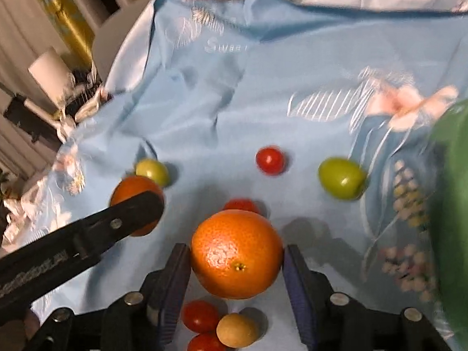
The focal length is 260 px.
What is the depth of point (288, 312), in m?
0.162
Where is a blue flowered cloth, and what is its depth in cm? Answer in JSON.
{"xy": [209, 82], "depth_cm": 34.6}
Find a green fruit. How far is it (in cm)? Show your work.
Location: (342, 178)
Opposite edges: (337, 198), (345, 158)
Span in the image = √((345 - 337)² + (198 - 158)²) = 41 px
Actual span ≈ 3.1 cm
Depth = focal length × actual span / span in the image = 260 × 3.1 / 41 = 19.7 cm
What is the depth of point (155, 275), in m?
0.093
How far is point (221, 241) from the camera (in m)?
0.109
